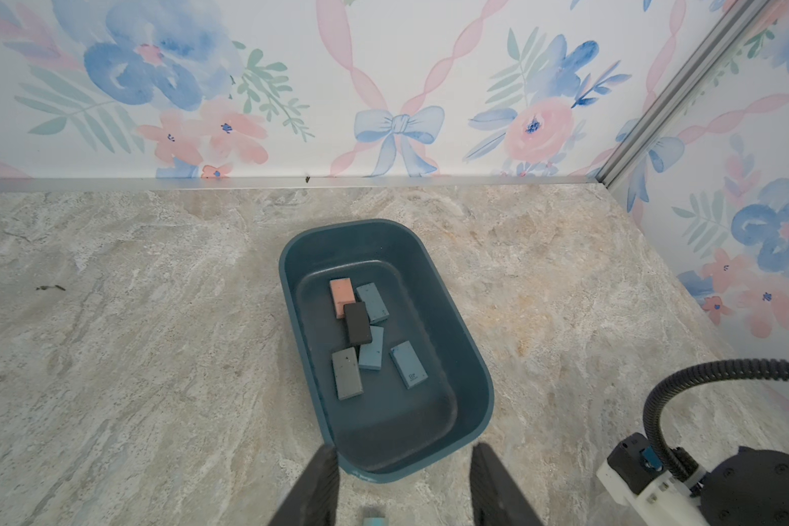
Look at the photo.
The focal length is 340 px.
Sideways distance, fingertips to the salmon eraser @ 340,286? 0.077 m left
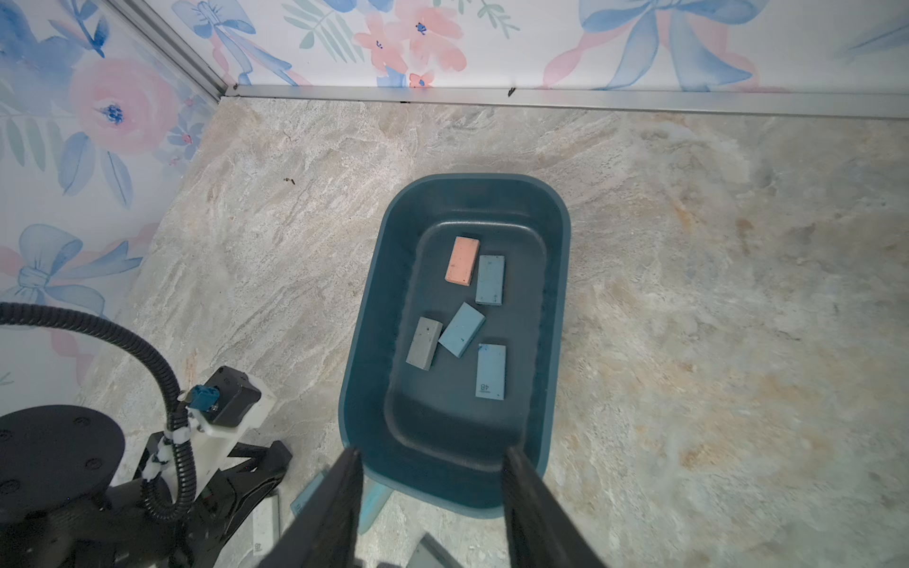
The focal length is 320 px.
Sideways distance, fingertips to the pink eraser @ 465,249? 0.029 m right
